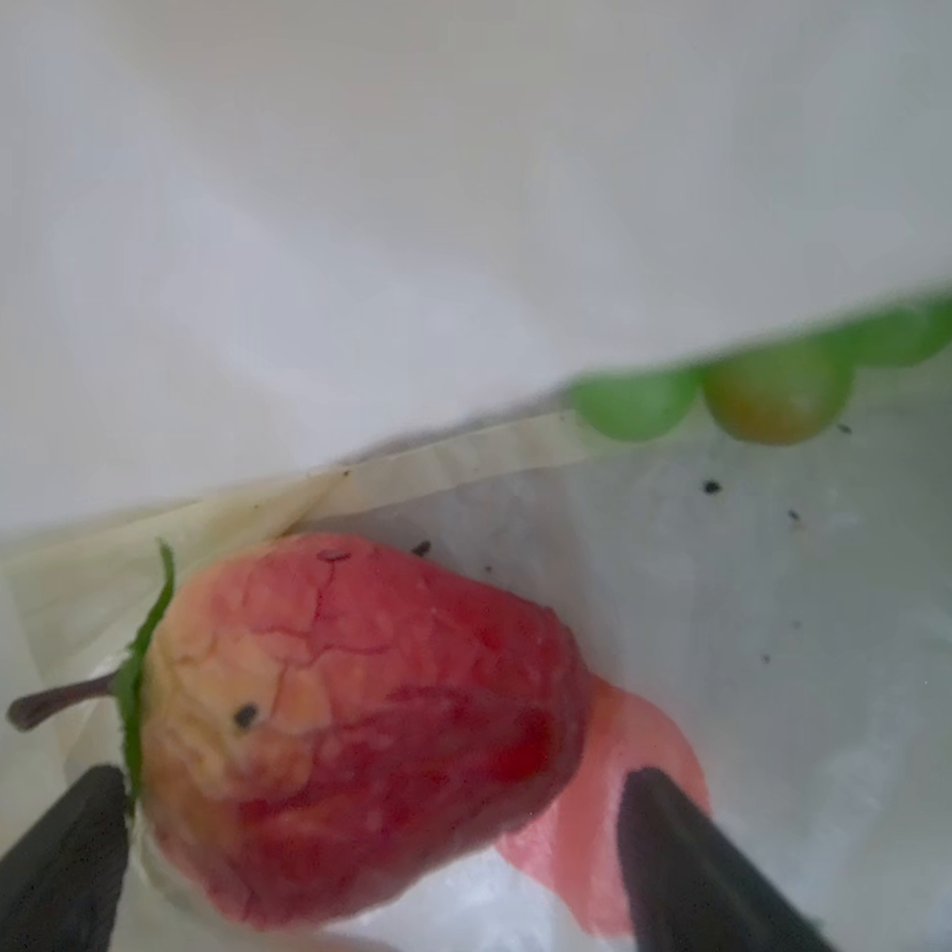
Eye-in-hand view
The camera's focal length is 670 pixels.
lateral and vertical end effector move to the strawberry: left by 0.1 inches, then up by 0.7 inches
